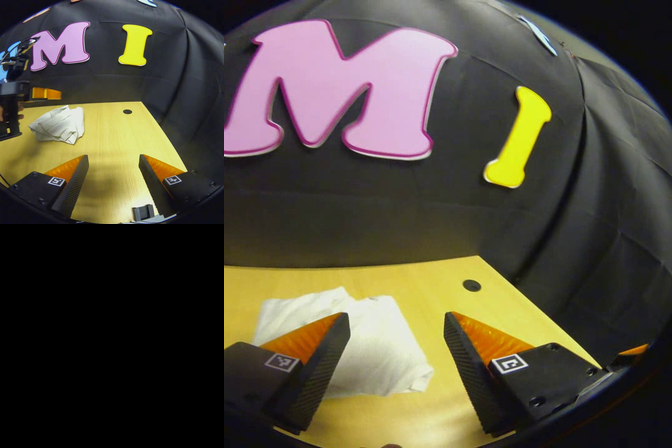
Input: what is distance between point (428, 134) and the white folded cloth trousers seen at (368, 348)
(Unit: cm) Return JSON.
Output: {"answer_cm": 41.6}
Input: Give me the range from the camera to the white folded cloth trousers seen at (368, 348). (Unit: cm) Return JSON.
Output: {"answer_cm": 24.9}
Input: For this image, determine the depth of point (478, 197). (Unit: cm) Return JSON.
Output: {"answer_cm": 45.2}
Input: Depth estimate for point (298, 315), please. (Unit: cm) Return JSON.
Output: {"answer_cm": 25.9}
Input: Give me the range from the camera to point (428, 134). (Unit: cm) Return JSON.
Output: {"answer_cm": 29.4}
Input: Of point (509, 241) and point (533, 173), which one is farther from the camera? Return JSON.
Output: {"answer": "point (509, 241)"}
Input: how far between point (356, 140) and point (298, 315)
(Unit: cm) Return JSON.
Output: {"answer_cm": 37.0}
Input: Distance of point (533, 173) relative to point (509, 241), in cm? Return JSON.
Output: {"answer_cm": 27.9}
